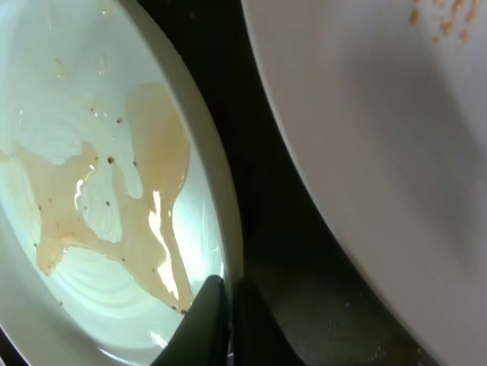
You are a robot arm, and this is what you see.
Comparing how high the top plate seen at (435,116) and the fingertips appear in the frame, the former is higher.
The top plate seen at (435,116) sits 6.4 centimeters from the gripper's fingertips.
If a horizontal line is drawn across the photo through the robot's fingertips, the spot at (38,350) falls below it.
